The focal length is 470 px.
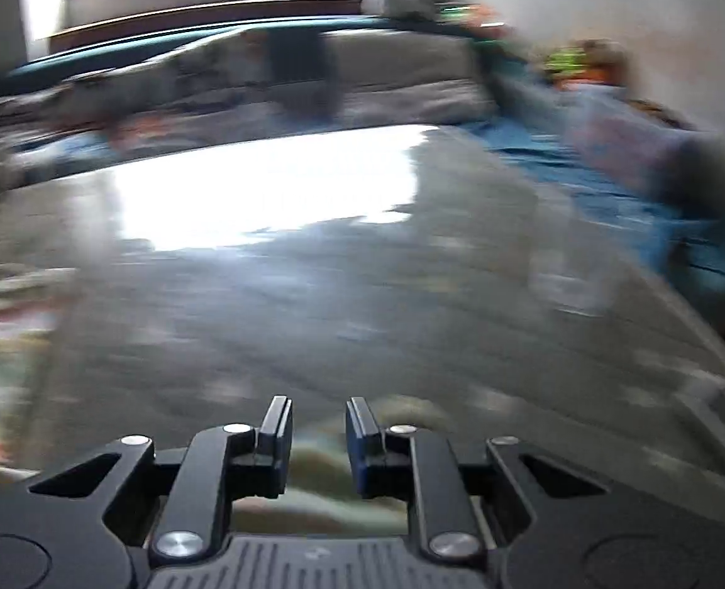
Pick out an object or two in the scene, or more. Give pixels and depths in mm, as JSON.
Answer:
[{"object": "mat", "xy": [380, 300], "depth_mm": 309}]

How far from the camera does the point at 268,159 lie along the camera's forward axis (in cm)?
49.4

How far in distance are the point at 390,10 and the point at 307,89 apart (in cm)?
52.8

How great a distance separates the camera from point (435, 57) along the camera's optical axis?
65.36 inches

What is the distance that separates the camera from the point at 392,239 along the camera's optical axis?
1.215 feet

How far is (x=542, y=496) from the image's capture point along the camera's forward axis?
0.220 feet

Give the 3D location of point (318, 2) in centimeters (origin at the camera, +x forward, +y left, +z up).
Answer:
(183.4, 17.1, 133.9)

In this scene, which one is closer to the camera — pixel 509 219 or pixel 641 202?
pixel 509 219

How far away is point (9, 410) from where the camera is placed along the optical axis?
0.692 ft

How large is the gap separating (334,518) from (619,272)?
0.300 meters

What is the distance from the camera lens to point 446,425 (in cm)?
23.0

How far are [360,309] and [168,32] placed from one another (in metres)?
1.846

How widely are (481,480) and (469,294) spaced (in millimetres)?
242

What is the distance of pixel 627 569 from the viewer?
0.048 m

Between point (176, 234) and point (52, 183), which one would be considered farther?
point (52, 183)

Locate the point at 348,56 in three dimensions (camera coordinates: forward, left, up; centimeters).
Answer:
(161.2, 3.8, 90.3)

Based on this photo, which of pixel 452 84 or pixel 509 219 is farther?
pixel 452 84

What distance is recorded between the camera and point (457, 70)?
169.0 centimetres
